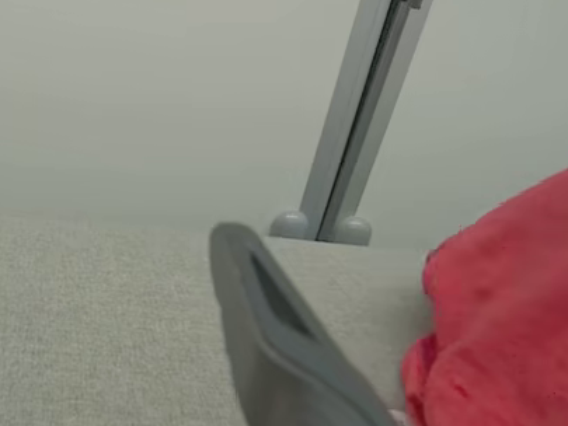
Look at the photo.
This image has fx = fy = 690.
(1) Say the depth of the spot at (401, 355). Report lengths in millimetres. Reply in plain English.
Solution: The spot at (401, 355) has a depth from the camera of 359 millimetres.
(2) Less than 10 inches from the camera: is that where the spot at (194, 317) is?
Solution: no
